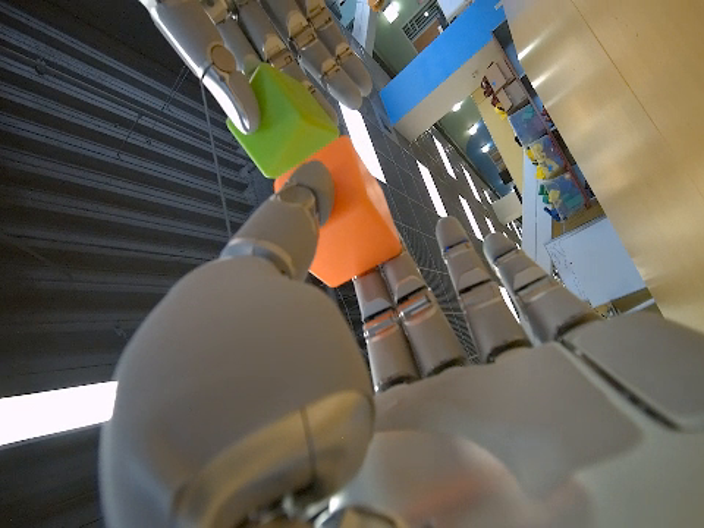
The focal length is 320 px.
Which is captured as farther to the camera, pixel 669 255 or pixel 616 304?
pixel 616 304

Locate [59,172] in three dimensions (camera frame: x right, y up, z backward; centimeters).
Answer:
(-228.2, 65.0, -268.5)

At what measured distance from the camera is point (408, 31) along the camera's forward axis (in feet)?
19.323

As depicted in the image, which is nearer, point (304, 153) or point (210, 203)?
point (304, 153)

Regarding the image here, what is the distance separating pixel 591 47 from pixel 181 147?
393.4 centimetres

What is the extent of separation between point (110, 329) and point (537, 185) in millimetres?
5359

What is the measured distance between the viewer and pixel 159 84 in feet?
12.244

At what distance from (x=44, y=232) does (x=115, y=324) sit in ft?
2.503

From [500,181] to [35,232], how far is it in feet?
21.626

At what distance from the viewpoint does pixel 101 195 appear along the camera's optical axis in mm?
2838

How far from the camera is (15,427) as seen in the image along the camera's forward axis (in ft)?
3.391

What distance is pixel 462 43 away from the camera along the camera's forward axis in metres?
5.114

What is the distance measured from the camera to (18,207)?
2390 mm

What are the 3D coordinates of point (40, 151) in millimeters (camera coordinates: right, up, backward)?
(-2384, 782, -2647)

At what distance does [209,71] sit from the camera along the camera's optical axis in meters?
0.177

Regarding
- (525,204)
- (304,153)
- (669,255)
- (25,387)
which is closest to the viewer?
(304,153)

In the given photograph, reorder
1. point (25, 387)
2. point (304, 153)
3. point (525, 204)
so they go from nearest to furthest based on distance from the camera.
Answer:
point (304, 153) → point (25, 387) → point (525, 204)

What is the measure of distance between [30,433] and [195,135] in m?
3.494

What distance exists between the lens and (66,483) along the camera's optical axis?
6.322 ft

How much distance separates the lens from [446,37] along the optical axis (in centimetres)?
524.3

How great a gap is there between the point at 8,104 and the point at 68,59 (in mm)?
795

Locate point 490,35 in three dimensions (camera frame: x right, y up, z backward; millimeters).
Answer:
(2077, 3107, -4911)
